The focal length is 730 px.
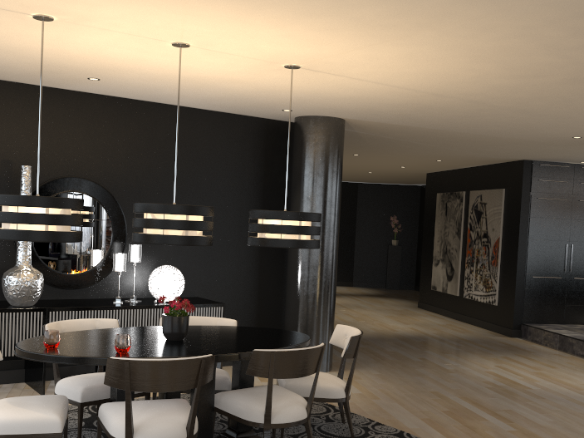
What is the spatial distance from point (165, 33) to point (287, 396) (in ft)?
8.11

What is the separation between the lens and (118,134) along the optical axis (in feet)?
23.6

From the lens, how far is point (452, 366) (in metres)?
8.61

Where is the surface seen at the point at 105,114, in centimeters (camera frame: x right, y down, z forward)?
(-179, -100, 712)

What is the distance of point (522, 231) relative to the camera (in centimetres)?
1127

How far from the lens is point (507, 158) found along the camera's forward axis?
1122 cm

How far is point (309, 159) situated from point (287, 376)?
3.62 meters

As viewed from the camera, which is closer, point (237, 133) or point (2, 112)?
point (2, 112)

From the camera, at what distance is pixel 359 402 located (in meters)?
6.57

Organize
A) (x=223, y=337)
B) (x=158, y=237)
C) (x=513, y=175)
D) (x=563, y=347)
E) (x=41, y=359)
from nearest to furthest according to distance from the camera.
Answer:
1. (x=41, y=359)
2. (x=158, y=237)
3. (x=223, y=337)
4. (x=563, y=347)
5. (x=513, y=175)

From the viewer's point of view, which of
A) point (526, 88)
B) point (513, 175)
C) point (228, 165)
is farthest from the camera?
point (513, 175)

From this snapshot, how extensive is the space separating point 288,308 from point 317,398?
2.66 metres

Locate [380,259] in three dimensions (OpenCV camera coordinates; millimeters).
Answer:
(2330, 1073, 19221)

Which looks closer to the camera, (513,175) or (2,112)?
(2,112)

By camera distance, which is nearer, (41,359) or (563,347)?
(41,359)

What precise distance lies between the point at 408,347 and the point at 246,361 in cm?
502

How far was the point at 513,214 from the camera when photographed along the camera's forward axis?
37.6 feet

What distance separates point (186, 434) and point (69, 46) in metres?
2.77

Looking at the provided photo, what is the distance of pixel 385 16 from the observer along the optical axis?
13.3 ft

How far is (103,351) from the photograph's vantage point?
437 cm

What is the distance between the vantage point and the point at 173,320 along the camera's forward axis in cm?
484

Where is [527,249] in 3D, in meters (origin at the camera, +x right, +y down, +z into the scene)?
(3.62, 0.48, 11.28)

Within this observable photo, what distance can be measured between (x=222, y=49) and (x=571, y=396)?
4.95 metres
